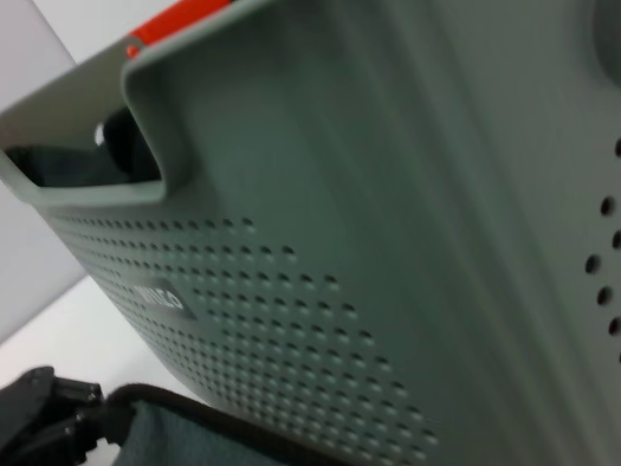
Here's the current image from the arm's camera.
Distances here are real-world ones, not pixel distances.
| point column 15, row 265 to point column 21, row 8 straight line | 269 mm. |
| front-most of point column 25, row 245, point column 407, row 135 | Point column 407, row 135. |
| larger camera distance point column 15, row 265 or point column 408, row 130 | Point column 15, row 265. |
